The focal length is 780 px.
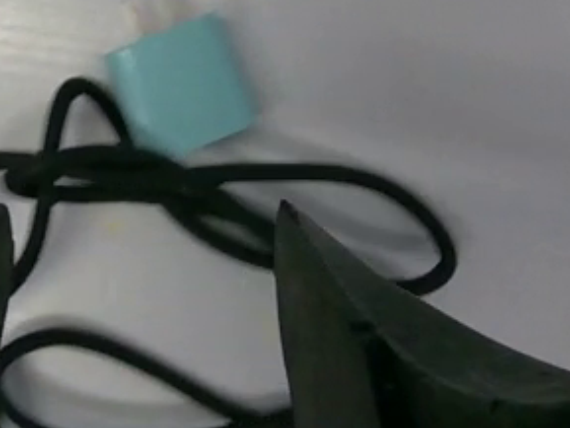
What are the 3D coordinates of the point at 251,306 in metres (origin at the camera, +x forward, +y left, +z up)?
(0.303, 0.014, -0.035)

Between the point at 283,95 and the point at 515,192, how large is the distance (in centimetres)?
9.6

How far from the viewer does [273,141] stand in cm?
29.3

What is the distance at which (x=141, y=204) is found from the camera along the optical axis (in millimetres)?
289

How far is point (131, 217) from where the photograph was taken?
29.0 cm

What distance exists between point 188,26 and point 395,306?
181mm

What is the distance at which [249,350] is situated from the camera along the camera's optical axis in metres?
0.31

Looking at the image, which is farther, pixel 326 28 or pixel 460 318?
pixel 460 318

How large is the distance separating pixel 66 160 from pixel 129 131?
3.5 centimetres

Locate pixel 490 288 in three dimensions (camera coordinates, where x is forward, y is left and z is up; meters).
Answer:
(0.315, -0.077, -0.028)

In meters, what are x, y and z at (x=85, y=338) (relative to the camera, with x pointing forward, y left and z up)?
(0.294, 0.076, -0.047)

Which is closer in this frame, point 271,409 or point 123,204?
point 123,204

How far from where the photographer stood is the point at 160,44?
256 millimetres

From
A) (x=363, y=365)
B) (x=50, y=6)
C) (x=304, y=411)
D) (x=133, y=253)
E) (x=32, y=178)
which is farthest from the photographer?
(x=133, y=253)

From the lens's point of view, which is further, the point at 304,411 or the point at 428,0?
the point at 428,0

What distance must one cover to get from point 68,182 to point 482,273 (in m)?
0.16

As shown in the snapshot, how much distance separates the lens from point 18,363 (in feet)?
0.97

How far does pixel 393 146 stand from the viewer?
300 millimetres

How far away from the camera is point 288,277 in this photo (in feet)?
0.44

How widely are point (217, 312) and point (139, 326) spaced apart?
0.03 m

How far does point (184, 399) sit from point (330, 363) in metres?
0.22

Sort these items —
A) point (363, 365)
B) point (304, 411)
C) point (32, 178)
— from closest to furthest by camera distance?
point (363, 365)
point (304, 411)
point (32, 178)

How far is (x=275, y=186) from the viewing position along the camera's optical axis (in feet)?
0.96
